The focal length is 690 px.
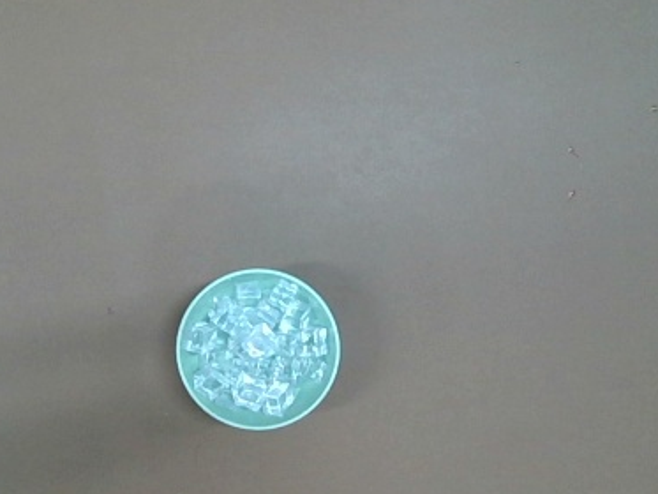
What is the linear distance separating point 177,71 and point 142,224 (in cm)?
13.6

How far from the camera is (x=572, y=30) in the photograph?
2.021 ft

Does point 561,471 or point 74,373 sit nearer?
point 74,373

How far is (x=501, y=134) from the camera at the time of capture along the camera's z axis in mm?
615

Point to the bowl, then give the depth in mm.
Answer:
[260, 351], 565 mm

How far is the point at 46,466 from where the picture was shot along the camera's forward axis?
1.944ft

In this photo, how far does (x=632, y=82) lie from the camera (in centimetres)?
62.3

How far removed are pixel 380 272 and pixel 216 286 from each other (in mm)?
150

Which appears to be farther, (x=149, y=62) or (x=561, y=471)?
(x=561, y=471)

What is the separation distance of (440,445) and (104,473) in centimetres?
30.7

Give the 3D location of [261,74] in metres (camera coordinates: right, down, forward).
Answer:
(-0.059, -0.147, 0.595)

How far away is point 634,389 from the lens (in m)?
0.636

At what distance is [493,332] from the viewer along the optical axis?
2.043 ft

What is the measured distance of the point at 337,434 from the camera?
615mm

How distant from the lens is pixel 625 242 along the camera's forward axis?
0.629 m

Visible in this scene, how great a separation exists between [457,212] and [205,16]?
0.276m

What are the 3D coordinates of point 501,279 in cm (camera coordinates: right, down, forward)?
(15.3, 3.0, 62.1)
